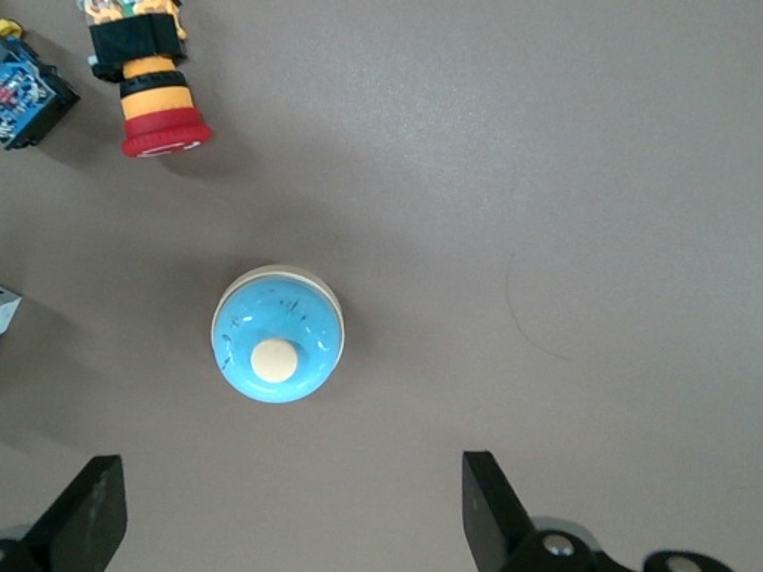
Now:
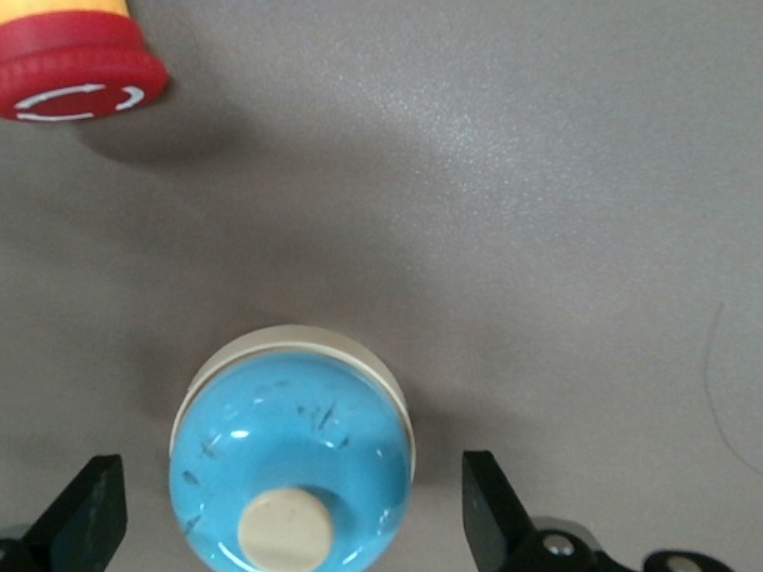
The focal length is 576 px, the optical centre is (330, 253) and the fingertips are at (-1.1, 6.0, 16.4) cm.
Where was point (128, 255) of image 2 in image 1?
[186, 226]
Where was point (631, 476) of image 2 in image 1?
[469, 349]
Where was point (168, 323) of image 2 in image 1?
[210, 263]
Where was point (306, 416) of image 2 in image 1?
[284, 305]
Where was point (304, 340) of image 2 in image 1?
[283, 271]
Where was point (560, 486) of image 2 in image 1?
[429, 356]
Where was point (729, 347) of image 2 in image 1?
[519, 276]
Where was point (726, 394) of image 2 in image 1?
[519, 302]
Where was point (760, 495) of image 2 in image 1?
[541, 361]
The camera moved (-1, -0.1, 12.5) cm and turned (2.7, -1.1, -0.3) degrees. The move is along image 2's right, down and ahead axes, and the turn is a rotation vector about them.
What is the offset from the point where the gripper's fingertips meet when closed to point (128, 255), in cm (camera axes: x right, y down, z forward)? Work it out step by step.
Same point in image 1: (186, 226)
Lens distortion: small
Without the rotation = (186, 226) rotated by (-2.7, 1.1, 0.3) degrees = (198, 253)
Parallax in x = 198 - 128 = 70 px
Pixels from centre = 198 - 330 = -132 px
Depth = (focal length × move right - pixels from centre × move ahead) / parallax = (576 × (-1) - (-132) × 12.5) / 70 = (-576 - (-1650)) / 70 = 1074 / 70 = 15.3 cm
Right of the camera = (x - centre x) × depth / focal length = (128 - 330) × 15.3 / 576 = -5.4 cm
Down from the camera = (y - centre y) × depth / focal length = (255 - 253) × 15.3 / 576 = 0.1 cm
Offset = (right, down, depth) - fingertips = (-5.4, 0.1, 15.3) - (-1.1, 6.0, 16.4) = (-4.3, -5.9, -1.1) cm
Between the fingers? no
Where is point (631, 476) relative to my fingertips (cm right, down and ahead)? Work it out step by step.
Same point in image 1: (469, 349)
Lens distortion: small
Without the rotation = (469, 349) rotated by (-2.7, 1.1, 0.3) degrees = (481, 378)
Parallax in x = 481 - 631 = -150 px
Pixels from centre = 481 - 330 = 151 px
Depth = (focal length × move right - pixels from centre × move ahead) / parallax = (576 × (-1) - 151 × 12.5) / (-150) = (-576 - 1887.5) / (-150) = -2463.5 / (-150) = 16.4 cm
Right of the camera = (x - centre x) × depth / focal length = (631 - 330) × 16.4 / 576 = 8.6 cm
Down from the camera = (y - centre y) × depth / focal length = (476 - 253) × 16.4 / 576 = 6.3 cm
Offset = (right, down, depth) - fingertips = (8.6, 6.3, 16.4) - (-1.1, 6.0, 16.4) = (9.7, 0.3, 0.0) cm
Between the fingers? no
